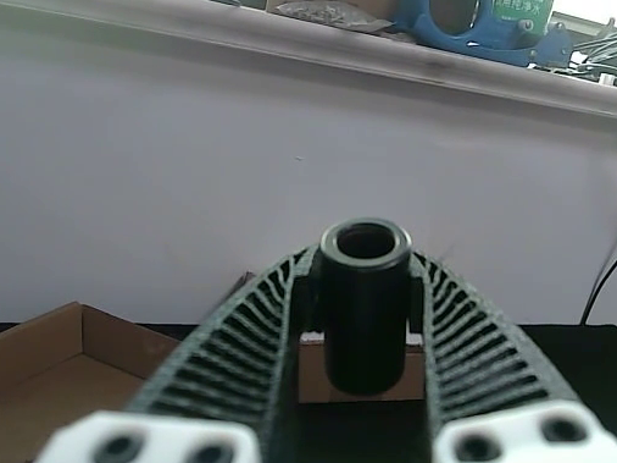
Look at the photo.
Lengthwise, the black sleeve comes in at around 0.042 meters.
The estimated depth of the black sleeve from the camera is 0.121 meters.
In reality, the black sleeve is 0.022 meters wide.
